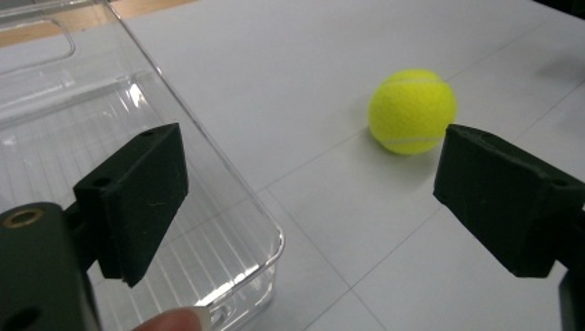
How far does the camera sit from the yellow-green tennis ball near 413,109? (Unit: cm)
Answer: 21.2
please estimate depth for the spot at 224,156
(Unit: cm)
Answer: 14.4
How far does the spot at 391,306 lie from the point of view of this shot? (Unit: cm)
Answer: 18.1
